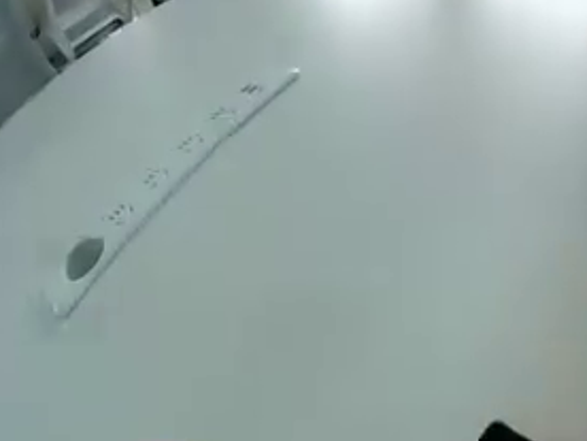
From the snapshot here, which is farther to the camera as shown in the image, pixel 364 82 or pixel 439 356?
pixel 364 82

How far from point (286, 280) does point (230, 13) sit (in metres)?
0.559

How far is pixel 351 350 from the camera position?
0.698 ft

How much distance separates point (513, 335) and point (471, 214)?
83 millimetres

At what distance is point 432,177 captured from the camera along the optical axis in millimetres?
277

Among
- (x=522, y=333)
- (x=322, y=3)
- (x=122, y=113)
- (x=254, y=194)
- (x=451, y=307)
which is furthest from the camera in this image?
(x=322, y=3)

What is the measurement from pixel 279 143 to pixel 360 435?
235 mm

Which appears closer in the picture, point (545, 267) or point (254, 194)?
point (545, 267)

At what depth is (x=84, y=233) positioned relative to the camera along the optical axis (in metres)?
0.362

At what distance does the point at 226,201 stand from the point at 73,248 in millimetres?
149

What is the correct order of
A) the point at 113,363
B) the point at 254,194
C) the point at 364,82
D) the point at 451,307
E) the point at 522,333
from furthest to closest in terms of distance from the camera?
the point at 364,82 > the point at 254,194 > the point at 113,363 > the point at 451,307 > the point at 522,333

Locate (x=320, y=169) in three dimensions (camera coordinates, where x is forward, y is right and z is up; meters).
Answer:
(0.316, 0.018, 0.035)

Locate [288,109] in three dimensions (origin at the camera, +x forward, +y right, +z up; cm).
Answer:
(38.9, -0.8, 9.6)

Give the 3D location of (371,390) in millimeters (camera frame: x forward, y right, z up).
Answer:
(195, 33, -78)

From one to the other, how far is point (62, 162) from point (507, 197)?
471mm

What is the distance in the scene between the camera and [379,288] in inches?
9.14

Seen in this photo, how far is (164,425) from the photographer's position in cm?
21.7

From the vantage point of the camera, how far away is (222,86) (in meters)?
0.467

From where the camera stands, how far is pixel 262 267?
0.270 meters

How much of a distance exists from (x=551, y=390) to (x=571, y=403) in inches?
0.42

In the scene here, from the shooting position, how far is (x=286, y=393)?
208 mm

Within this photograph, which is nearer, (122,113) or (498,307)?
(498,307)

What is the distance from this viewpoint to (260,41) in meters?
0.533
